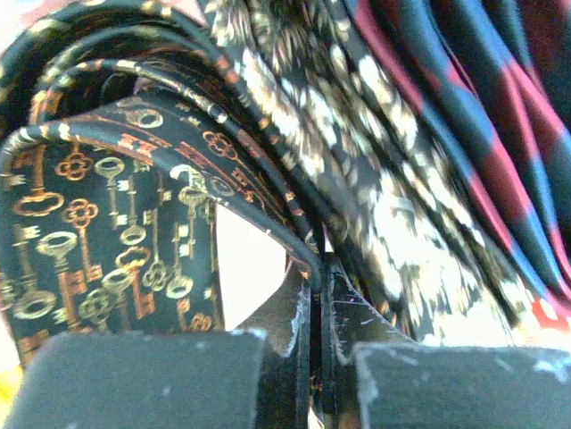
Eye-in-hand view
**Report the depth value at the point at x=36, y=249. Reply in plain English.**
Estimated at 13.6 cm.

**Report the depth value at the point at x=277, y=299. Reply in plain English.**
Estimated at 9.9 cm.

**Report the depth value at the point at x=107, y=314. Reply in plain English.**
Estimated at 15.5 cm.

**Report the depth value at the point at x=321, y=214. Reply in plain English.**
Estimated at 12.3 cm.

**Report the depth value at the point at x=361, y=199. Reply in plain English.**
Estimated at 11.8 cm.

